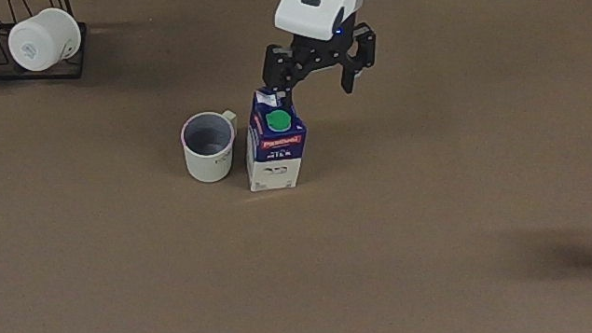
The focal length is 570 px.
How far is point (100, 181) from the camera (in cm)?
96.1
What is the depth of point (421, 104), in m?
1.06
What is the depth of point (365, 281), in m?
0.87
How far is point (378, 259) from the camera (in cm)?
88.9
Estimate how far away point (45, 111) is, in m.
1.04
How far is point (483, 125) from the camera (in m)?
1.03
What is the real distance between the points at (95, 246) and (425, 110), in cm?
62.5
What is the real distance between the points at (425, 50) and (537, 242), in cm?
40.6
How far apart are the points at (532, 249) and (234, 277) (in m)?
0.47
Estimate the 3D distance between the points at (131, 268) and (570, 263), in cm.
68.0
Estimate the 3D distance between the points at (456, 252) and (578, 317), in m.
0.19
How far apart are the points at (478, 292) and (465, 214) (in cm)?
12.7
